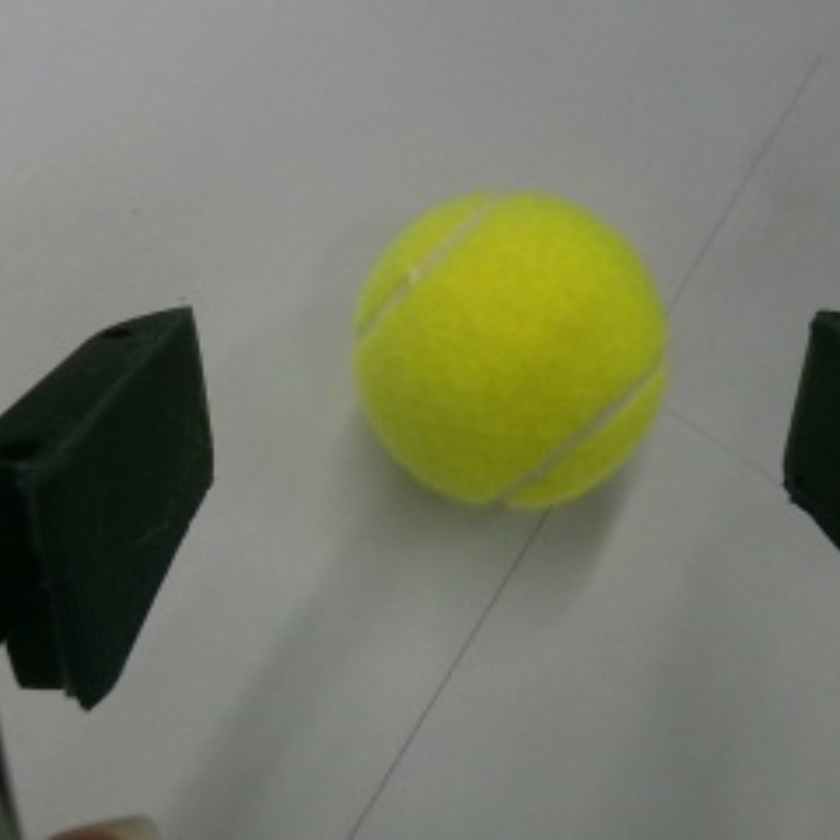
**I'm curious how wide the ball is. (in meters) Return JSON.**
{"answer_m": 0.062}

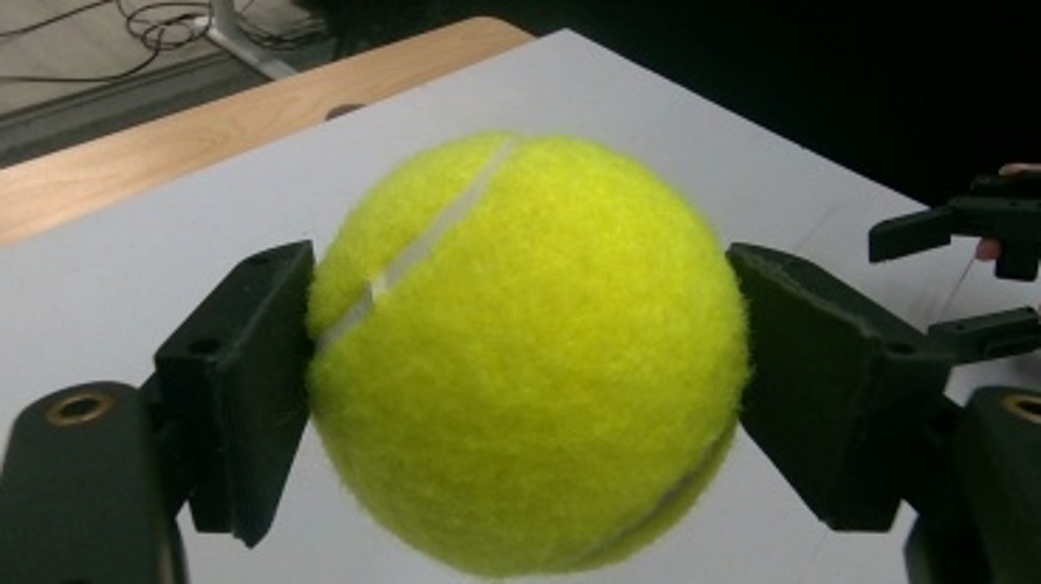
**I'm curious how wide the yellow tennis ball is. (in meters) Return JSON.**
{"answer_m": 0.066}

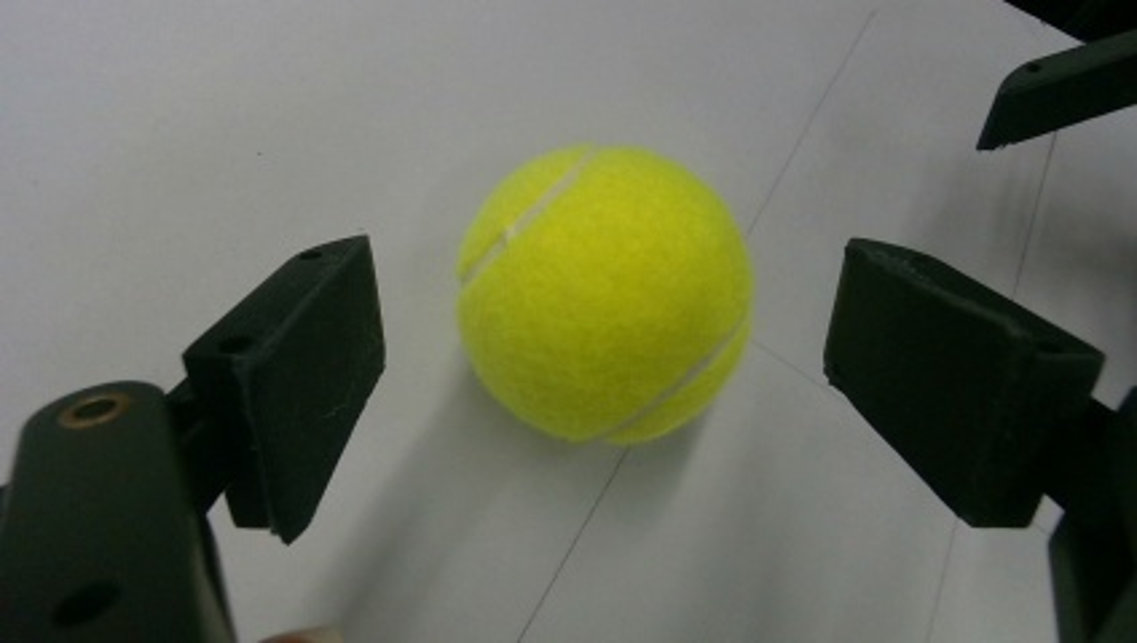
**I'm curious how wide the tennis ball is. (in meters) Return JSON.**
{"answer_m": 0.060}

